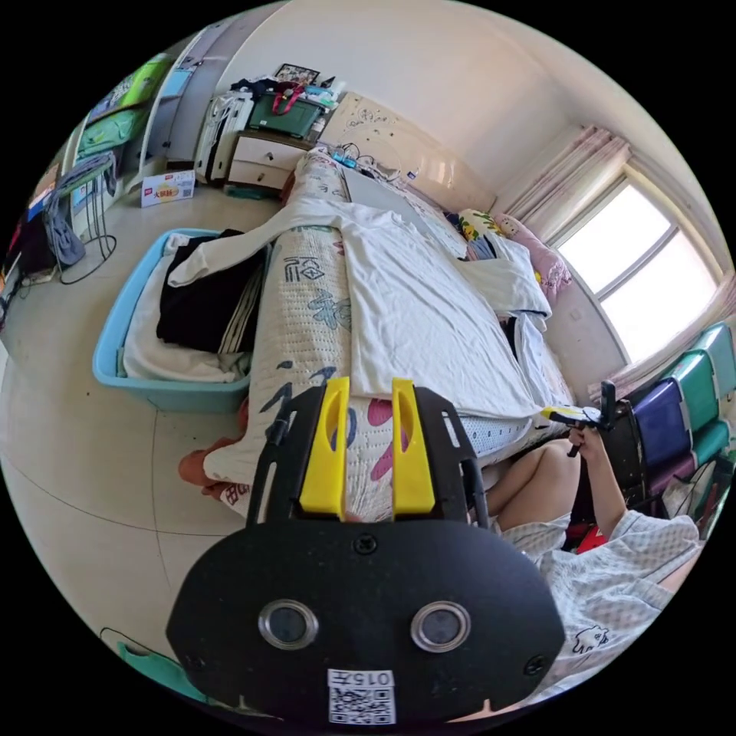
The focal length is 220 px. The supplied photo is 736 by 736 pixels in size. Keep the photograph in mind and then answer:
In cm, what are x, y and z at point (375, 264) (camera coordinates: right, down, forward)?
(1.3, -26.6, 48.6)

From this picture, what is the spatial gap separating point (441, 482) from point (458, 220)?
2.877 metres

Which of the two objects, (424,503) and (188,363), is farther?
(188,363)

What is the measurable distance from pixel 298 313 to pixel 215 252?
1.713ft

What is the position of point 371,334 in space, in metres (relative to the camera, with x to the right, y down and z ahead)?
(0.003, -0.064, 0.345)

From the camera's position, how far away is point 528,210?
72.31 inches

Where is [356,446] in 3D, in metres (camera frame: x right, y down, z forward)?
(-0.016, 0.088, 0.250)

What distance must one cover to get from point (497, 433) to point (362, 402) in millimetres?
347

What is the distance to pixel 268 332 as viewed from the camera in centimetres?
31.8

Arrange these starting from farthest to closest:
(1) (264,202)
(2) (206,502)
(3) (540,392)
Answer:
1. (1) (264,202)
2. (3) (540,392)
3. (2) (206,502)

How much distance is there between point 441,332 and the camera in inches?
18.64

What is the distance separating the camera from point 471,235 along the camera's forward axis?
1.826m

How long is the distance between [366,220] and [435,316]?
0.458 m

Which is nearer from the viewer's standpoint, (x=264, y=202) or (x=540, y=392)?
(x=540, y=392)

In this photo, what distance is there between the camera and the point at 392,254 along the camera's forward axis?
1.889ft

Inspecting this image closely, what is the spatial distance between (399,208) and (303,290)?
1.169 metres

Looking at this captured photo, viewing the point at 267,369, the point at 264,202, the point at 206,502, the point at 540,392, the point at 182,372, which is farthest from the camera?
the point at 264,202

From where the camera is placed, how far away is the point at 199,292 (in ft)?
1.581

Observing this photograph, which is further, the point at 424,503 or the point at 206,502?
the point at 206,502

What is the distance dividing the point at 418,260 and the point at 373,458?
2.169 feet

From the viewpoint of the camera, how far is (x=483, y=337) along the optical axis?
0.613 m

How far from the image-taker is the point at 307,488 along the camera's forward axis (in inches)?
2.56

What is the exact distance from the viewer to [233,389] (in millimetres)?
434
